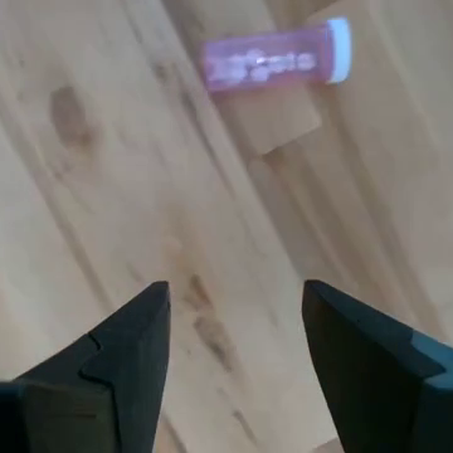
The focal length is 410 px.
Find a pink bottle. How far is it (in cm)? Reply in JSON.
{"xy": [303, 55], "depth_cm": 19.1}
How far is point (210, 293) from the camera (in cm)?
20.1
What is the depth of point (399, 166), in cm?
19.9
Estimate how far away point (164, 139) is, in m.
0.198
